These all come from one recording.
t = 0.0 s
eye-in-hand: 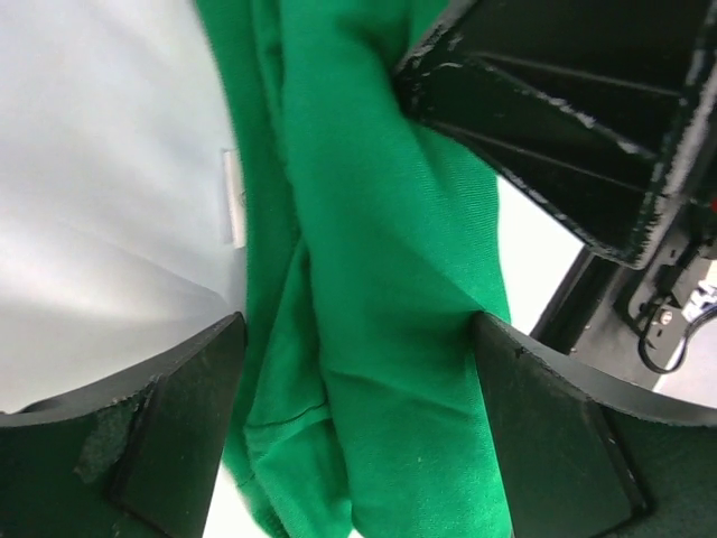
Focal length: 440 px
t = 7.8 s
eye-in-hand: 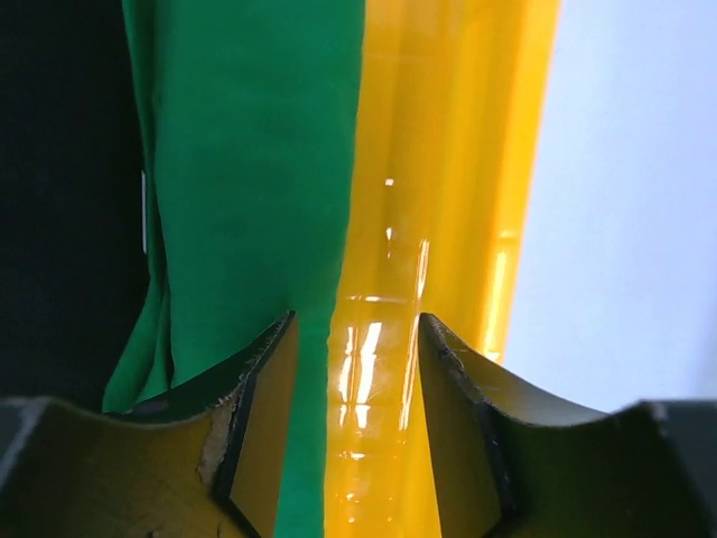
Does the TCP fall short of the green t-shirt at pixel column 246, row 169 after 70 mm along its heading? No
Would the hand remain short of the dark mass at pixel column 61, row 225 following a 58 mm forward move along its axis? No
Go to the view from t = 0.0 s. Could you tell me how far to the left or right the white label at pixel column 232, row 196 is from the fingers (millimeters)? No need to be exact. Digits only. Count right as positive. -40
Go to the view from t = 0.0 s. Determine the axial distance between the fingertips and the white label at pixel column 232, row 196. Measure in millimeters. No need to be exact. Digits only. 28
